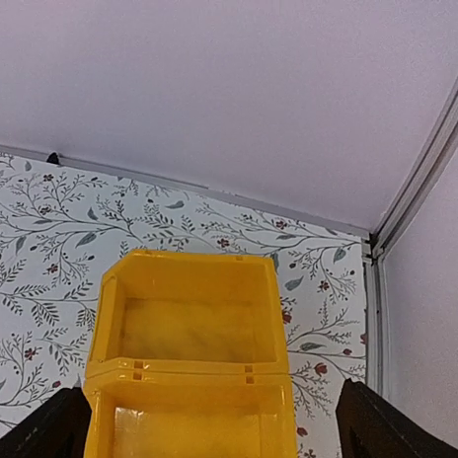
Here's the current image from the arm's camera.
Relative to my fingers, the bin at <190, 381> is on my left.
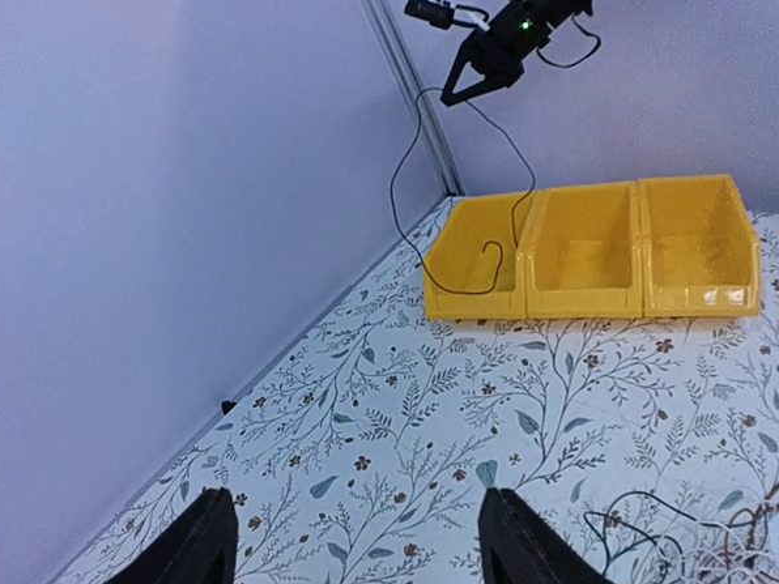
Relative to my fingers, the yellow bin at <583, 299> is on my right.
